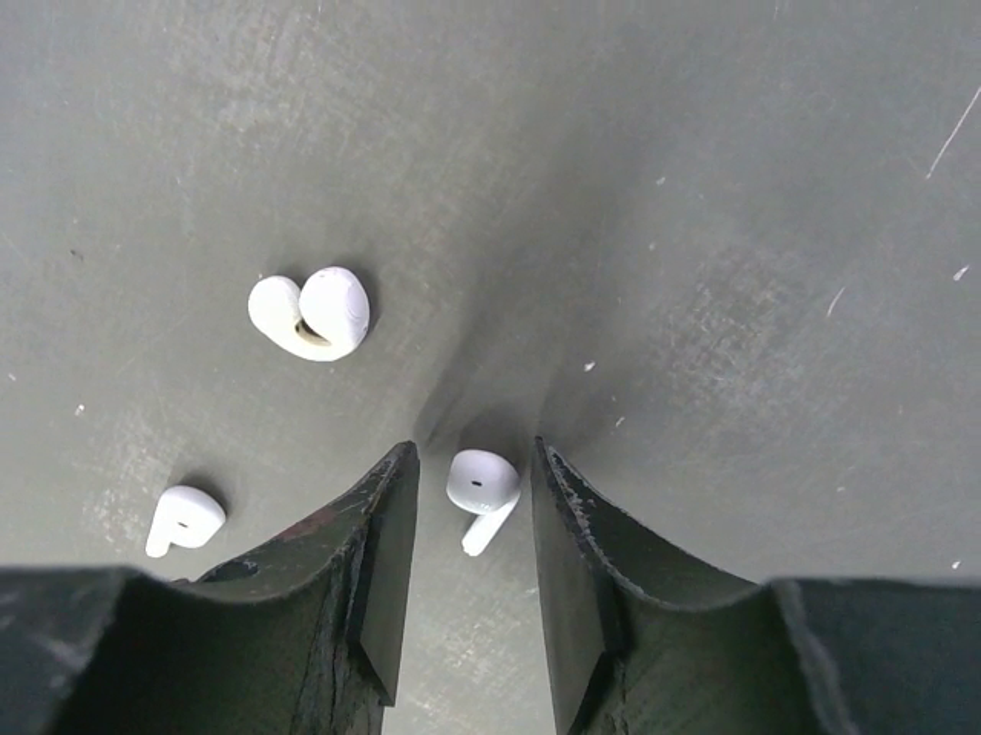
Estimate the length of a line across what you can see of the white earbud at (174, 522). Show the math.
Actual size ≈ 1.7 cm
Opposite edges: (153, 517), (214, 534)
Size in the image = √((214 − 153)² + (534 − 517)²) = 63 px
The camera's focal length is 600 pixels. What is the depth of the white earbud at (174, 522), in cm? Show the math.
Distance from the camera = focal length × actual size / size in the image = 600 × 1.7 / 63 = 16.2 cm
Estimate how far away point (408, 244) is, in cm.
13.8
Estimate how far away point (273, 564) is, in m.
0.08
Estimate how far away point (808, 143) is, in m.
0.12
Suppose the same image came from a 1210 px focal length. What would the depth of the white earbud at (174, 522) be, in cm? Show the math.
Distance from the camera = focal length × actual size / size in the image = 1210 × 1.7 / 63 = 32.7 cm
